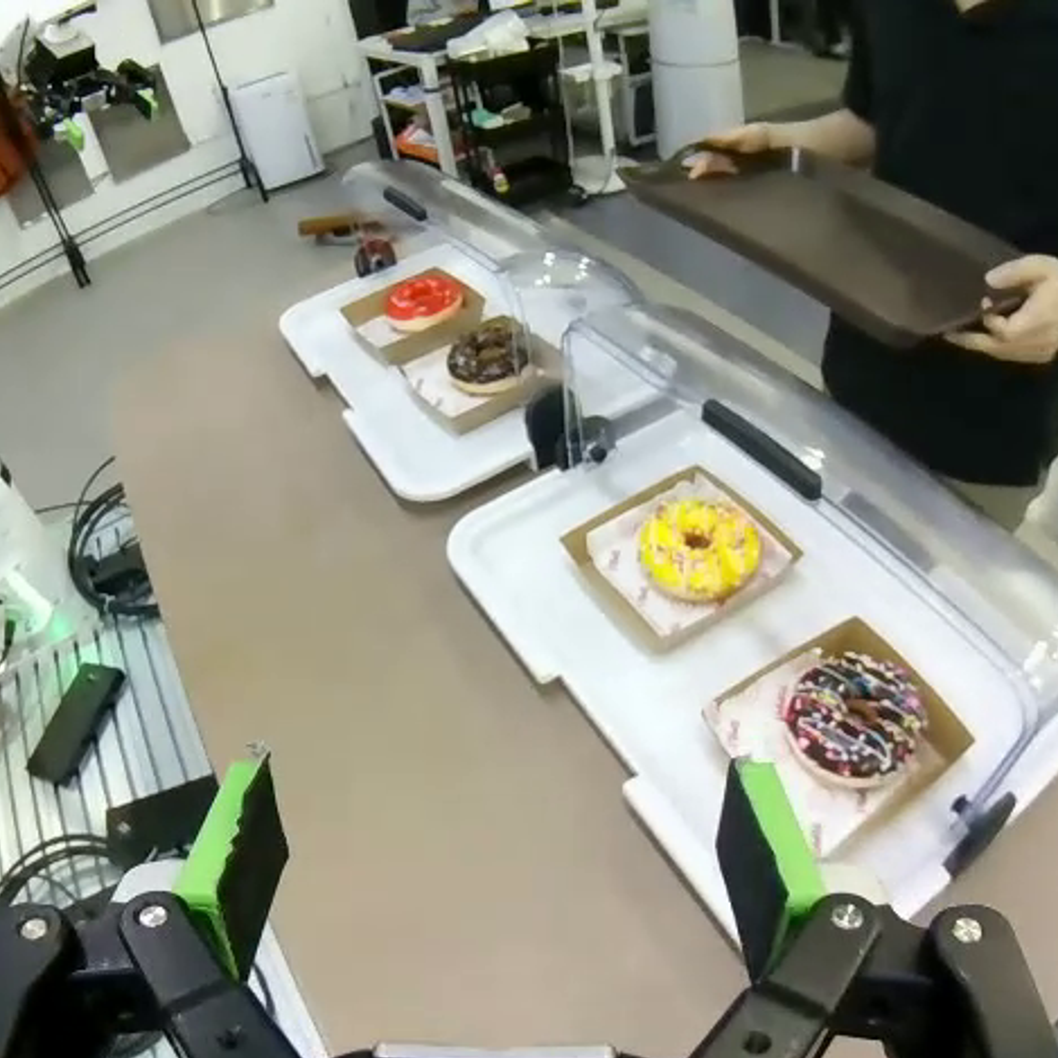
- For an observer way out past the red-glazed donut @ column 422, row 303 and the yellow donut @ column 698, row 547, facing the camera, which would be the foreground object, the yellow donut @ column 698, row 547 or the red-glazed donut @ column 422, row 303?
a: the yellow donut b: the red-glazed donut
- b: the red-glazed donut
- In a copy of this image mirrored left-to-right, is the chocolate donut @ column 853, row 709 to the left or right of the red-glazed donut @ column 422, row 303?
a: left b: right
- a: left
- Exchanging the red-glazed donut @ column 422, row 303 with the chocolate donut @ column 853, row 709, does the chocolate donut @ column 853, row 709 travel toward the image's right or left side?
a: right b: left
- b: left
- Flicking between left and right images of a stereo camera here, which would appear to jump less: the chocolate donut @ column 853, row 709 or the red-glazed donut @ column 422, row 303?
a: the red-glazed donut b: the chocolate donut
- a: the red-glazed donut
